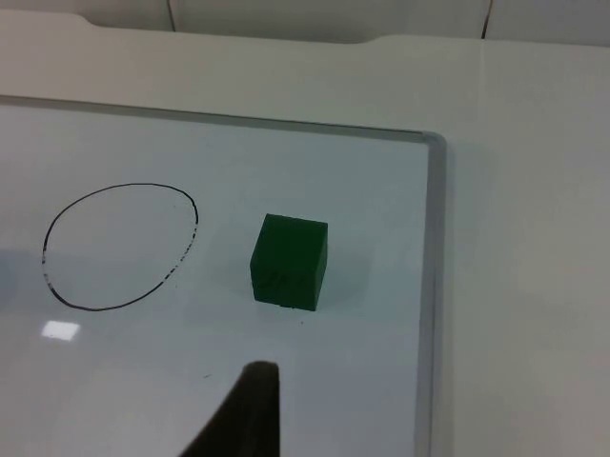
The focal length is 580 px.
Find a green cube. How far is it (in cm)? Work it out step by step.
Location: (291, 251)
Edges: (281, 306), (295, 219)
Size in pixels = √((295 - 281)² + (306 - 219)²) = 88 px
True size ≈ 6.6 cm
Depth = focal length × true size / size in pixels = 580 × 6.6 / 88 = 43.5 cm
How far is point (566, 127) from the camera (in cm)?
57.7
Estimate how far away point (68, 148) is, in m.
0.572
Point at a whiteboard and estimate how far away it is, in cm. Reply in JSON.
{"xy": [126, 381], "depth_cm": 40.3}
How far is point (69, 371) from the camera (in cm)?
41.0
